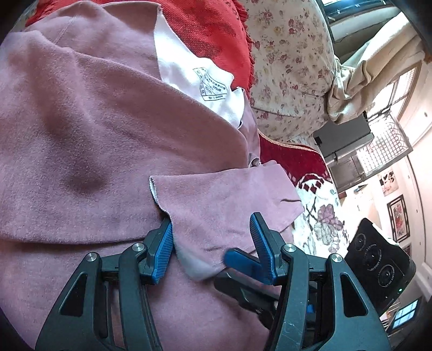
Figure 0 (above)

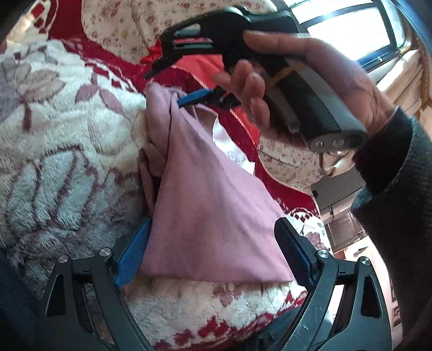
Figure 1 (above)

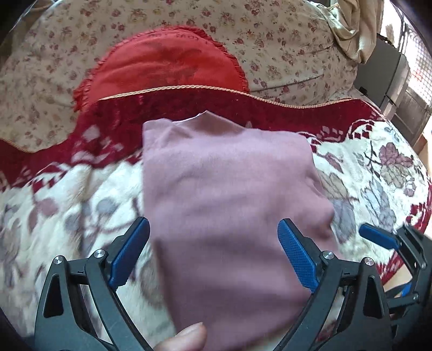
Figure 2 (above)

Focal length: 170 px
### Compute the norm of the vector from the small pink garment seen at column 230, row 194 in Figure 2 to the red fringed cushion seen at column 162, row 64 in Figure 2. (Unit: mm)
About 261 mm.

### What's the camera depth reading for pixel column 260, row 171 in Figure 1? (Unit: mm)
About 526 mm.

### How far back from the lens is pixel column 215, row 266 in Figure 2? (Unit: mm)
About 122 mm.

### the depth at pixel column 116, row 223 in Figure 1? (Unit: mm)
About 103 mm.

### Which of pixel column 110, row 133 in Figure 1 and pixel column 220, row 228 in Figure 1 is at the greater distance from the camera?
Pixel column 220, row 228 in Figure 1.

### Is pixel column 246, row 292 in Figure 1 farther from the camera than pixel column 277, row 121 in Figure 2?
No.

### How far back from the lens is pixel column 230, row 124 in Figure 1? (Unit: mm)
About 348 mm.

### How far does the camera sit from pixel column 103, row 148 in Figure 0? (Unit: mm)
About 87 mm.

